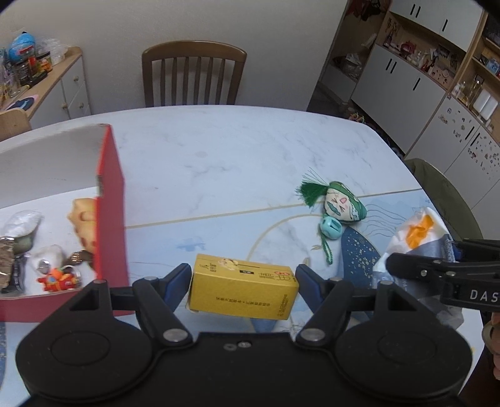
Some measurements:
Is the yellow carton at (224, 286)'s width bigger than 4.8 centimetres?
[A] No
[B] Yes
A

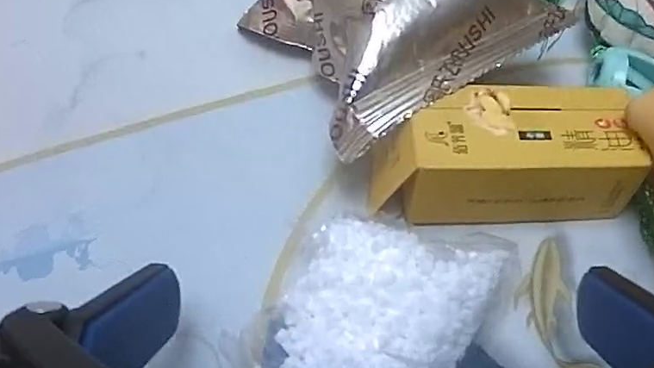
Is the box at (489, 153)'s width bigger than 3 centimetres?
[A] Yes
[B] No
A

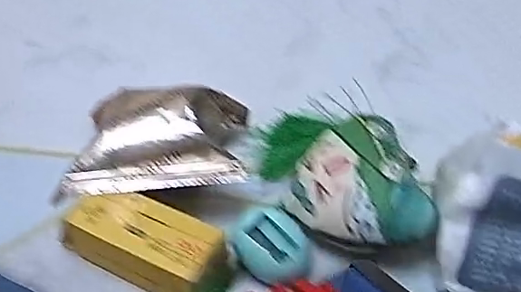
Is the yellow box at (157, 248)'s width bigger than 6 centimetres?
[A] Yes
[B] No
B

